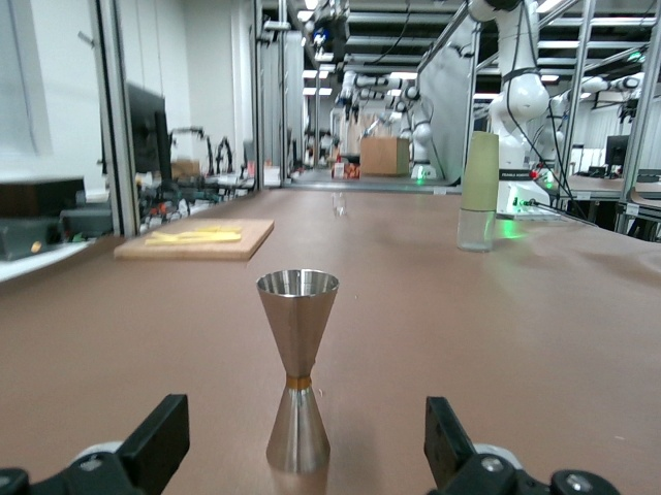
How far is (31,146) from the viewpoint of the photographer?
294.2 centimetres

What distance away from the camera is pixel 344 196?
179.7 centimetres

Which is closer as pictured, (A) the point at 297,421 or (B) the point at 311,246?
(A) the point at 297,421

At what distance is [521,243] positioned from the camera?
0.878 meters

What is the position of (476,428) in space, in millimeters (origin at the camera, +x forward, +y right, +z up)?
(282, 101, -125)

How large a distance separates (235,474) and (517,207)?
119.5 centimetres

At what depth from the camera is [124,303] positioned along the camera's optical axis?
500 mm

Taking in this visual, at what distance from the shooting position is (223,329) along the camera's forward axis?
1.425ft

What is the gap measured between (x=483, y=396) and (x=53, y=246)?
0.808 metres

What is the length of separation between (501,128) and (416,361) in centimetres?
109.5

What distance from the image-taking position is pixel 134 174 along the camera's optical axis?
825 mm

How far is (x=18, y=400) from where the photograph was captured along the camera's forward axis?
11.93 inches

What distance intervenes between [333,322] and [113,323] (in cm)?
24.5

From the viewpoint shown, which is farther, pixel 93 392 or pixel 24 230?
pixel 24 230

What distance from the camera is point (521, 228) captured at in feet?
3.510

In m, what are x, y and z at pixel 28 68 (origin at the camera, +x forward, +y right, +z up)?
(2.850, -2.197, 1.318)

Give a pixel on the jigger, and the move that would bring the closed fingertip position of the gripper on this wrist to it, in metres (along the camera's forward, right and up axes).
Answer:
(298, 366), offset (0.076, -0.011, -0.007)

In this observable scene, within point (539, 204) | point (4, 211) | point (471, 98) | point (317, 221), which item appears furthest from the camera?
point (471, 98)
